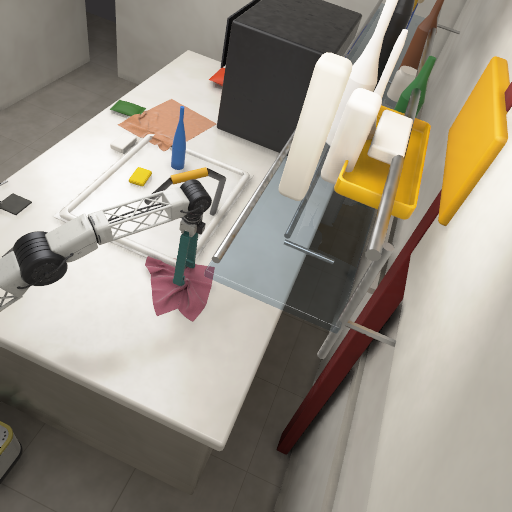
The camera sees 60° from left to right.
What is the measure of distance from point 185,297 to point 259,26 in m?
1.409

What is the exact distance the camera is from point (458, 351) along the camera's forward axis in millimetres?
614

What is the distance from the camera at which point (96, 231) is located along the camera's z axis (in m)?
1.304

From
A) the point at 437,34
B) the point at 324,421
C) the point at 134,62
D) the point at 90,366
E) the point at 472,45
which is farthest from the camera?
the point at 134,62

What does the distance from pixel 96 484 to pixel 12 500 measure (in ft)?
1.132

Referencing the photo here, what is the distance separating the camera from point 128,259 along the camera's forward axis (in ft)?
6.033

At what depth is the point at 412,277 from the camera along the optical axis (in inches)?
40.43

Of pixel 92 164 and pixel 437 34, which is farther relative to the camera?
pixel 437 34

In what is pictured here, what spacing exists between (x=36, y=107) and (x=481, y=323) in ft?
13.669

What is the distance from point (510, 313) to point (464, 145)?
581 mm

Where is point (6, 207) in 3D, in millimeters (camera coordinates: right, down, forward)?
(-1071, -208, 1883)

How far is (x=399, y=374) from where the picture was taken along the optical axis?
0.825 metres

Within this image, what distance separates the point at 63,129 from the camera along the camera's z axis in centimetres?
369.7

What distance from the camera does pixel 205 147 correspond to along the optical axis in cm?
247.6

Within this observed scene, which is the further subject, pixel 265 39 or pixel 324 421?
pixel 265 39

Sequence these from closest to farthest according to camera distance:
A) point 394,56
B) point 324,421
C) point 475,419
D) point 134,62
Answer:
point 475,419 → point 394,56 → point 324,421 → point 134,62

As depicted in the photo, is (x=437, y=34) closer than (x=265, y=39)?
No

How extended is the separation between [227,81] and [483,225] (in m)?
1.972

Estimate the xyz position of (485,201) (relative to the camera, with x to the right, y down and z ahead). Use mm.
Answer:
(397, -94, 758)

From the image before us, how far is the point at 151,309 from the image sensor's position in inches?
66.90

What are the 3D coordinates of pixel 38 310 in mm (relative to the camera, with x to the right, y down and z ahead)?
(-794, 199, 1602)

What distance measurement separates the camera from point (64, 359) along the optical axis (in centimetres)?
149.9

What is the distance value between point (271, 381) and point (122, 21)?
11.488 ft
